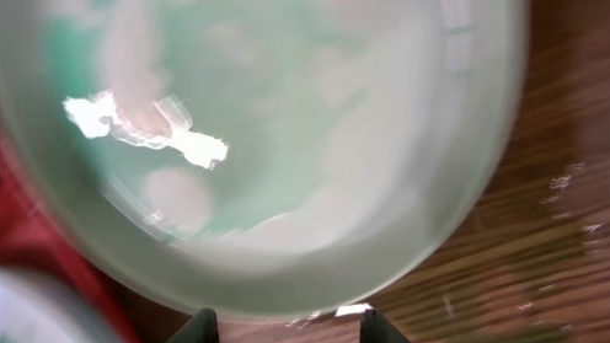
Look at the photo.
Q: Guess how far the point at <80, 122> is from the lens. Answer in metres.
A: 0.163
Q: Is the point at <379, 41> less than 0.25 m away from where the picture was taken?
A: yes
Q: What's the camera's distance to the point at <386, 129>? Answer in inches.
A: 5.4
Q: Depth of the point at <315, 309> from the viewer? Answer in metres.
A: 0.166
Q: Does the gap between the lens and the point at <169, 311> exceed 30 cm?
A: no
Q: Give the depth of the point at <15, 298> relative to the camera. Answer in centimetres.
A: 19.2
